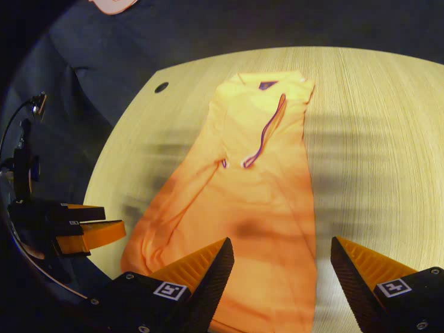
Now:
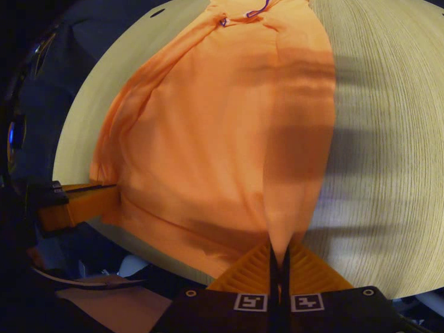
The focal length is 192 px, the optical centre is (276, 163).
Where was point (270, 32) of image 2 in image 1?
[265, 187]
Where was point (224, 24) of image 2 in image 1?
[224, 165]
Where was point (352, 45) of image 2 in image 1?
[335, 198]
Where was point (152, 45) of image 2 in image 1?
[161, 157]
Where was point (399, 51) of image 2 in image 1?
[380, 195]
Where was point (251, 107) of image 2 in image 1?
[250, 265]
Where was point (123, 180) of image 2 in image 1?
hidden
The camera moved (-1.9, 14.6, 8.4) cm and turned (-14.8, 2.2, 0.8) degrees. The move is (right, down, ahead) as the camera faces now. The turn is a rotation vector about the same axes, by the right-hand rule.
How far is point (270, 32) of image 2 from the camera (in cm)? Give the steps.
In image 1: (265, 187)
Lens distortion: too large to triangulate
Depth: about 17.8 cm
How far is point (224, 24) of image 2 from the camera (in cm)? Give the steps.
In image 1: (224, 165)
Lens distortion: too large to triangulate
Depth: about 18.8 cm
